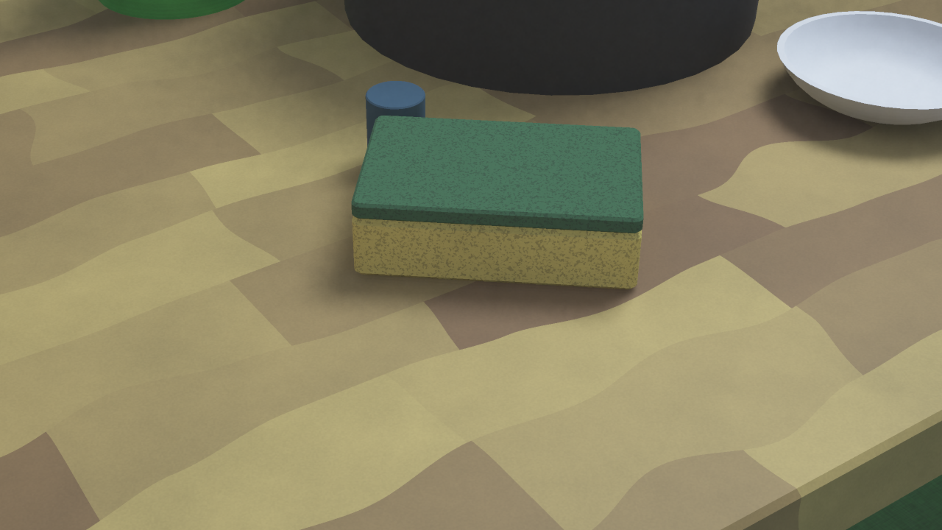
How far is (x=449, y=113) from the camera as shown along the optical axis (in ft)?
1.83

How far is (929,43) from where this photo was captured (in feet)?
1.93

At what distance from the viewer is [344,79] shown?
583 millimetres

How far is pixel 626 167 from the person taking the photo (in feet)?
1.53

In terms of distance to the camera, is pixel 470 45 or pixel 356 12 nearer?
pixel 470 45

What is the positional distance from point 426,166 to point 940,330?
6.96 inches

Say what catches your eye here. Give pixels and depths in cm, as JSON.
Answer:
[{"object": "sponge", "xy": [500, 202], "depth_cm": 44.7}]

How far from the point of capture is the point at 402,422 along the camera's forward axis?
1.318 ft

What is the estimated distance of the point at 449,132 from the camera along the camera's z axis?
0.49 metres

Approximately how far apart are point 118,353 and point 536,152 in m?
0.16

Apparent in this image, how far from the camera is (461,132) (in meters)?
0.49

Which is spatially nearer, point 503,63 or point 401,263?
point 401,263

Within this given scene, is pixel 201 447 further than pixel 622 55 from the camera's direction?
No

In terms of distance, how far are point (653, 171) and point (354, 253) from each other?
130 millimetres

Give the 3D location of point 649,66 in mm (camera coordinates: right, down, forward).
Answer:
(75, -83, 573)

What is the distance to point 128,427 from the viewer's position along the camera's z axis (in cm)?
39.9

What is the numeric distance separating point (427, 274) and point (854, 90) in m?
0.22

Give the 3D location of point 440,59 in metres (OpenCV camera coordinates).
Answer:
(-0.013, -0.086, 0.578)
